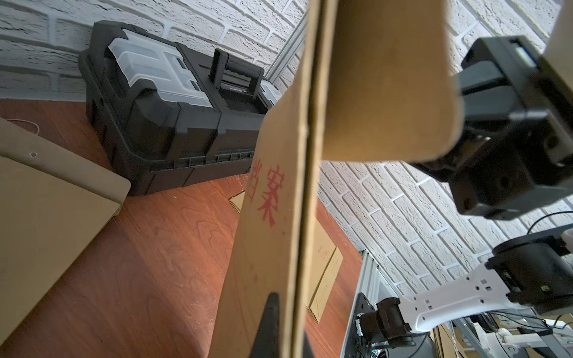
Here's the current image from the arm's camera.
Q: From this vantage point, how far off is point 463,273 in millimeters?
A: about 666 mm
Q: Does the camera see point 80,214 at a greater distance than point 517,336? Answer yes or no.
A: no
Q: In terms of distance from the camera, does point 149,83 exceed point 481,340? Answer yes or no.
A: no
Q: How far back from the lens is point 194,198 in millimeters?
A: about 422 mm
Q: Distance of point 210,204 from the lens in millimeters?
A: about 440 mm
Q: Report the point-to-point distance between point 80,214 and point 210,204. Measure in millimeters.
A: about 206 mm
